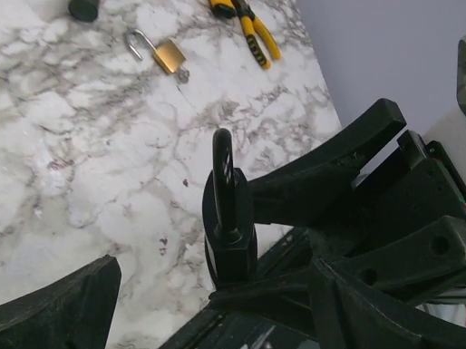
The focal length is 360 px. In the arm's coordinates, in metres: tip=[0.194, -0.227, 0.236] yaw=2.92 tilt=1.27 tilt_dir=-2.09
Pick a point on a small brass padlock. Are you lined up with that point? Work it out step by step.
Small brass padlock: at (168, 54)
Going straight down, the gripper lands at: (46, 294)
Offset right in the image ≈ 0.093 m
Offset up in the image ≈ 0.288 m
Image right, in the arm's axes = (cos(yaw), sin(yaw)) = (cos(2.92), sin(2.92)) = (-0.976, 0.220)
Image up, in the arm's axes = (-sin(yaw), cos(yaw)) = (-0.220, -0.976)
Move = offset right * image right + offset up * image up = 0.093 * (-0.976, 0.220) + 0.288 * (-0.220, -0.976) = (-0.154, -0.261) m
New position = tip + move = (0.194, -0.227) + (-0.154, -0.261) = (0.040, -0.488) m
Distance to move = sqrt((-0.154)^2 + (-0.261)^2) = 0.303 m
Lined up (within 0.02 m)? 0.303 >= 0.02, so no
